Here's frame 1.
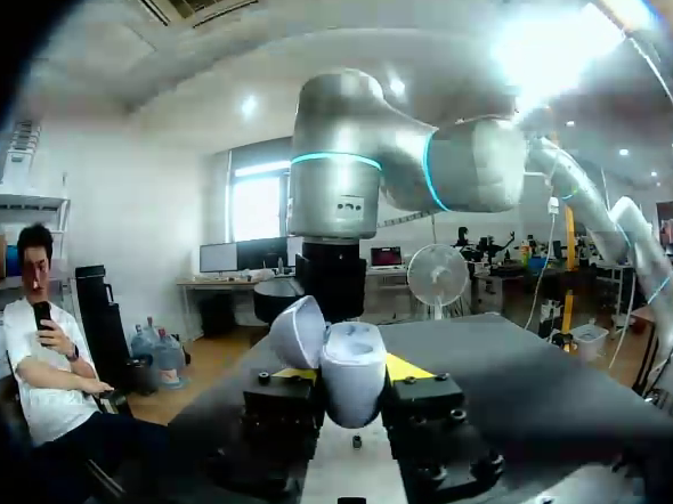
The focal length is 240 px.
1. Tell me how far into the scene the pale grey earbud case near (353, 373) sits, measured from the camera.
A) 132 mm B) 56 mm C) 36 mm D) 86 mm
D
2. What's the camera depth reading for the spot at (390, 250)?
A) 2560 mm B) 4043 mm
A
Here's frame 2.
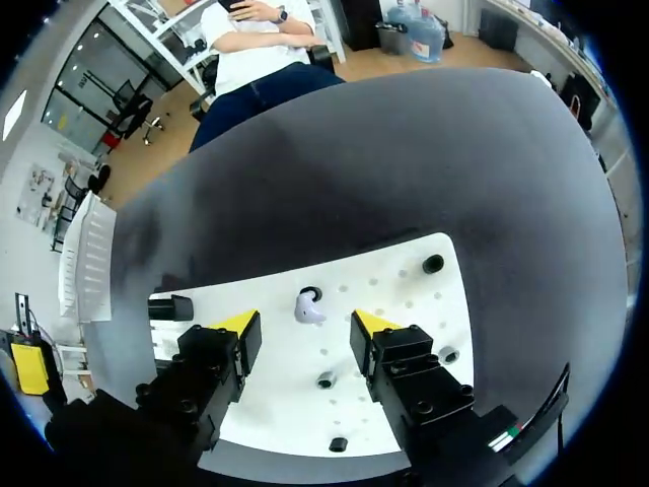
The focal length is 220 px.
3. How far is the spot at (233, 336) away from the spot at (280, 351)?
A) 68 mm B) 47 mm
A
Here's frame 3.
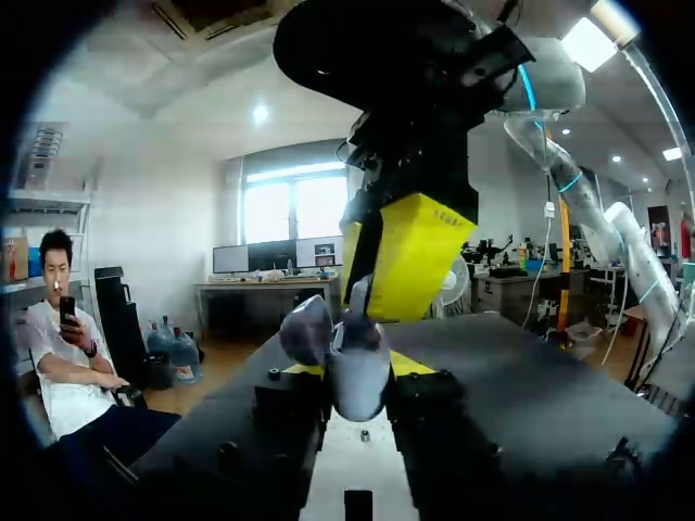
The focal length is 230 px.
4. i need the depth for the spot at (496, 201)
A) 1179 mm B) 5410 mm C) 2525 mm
C
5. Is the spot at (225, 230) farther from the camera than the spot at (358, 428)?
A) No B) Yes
B
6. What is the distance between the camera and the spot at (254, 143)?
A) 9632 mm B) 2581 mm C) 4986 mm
B
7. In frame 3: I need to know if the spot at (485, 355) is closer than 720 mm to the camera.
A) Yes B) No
A
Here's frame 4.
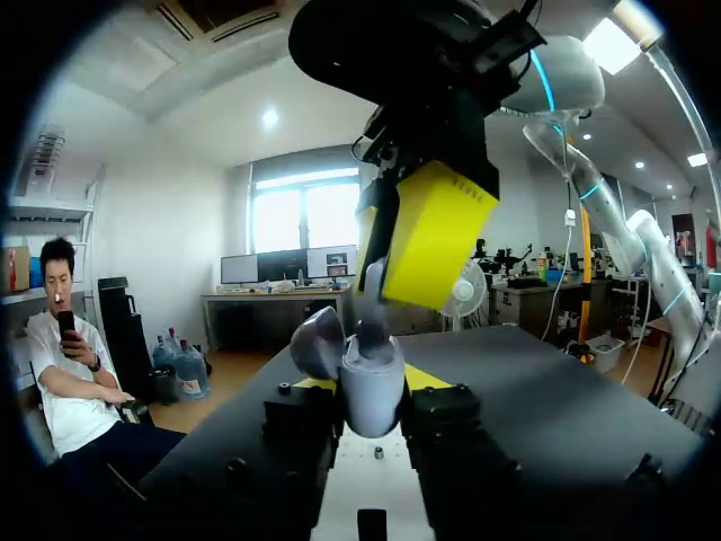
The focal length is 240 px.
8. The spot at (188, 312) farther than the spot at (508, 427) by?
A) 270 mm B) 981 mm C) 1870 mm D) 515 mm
C
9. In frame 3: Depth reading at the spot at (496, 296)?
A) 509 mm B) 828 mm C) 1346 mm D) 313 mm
C
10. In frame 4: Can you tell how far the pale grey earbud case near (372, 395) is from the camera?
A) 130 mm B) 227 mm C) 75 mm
C
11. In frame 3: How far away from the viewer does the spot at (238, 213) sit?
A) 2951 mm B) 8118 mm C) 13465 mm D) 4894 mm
A
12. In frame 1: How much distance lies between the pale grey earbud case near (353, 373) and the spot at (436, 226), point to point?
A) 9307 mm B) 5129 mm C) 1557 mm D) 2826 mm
D
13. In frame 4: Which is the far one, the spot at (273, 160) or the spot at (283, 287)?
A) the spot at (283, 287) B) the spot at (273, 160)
B
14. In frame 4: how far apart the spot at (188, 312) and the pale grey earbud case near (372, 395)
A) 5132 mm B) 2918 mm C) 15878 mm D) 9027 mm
B
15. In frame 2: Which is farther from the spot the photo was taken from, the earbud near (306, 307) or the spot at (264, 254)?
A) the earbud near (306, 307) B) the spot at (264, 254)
B
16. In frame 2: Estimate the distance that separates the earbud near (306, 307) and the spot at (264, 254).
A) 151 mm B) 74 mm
B
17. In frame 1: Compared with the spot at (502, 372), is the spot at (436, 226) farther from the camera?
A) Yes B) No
A
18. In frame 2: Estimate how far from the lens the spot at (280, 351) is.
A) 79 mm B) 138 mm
B
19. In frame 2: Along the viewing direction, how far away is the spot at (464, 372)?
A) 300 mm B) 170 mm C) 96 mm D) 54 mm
C
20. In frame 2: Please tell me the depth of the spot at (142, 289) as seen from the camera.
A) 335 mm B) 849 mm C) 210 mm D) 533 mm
C
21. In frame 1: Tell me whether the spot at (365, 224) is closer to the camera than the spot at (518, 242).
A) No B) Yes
B
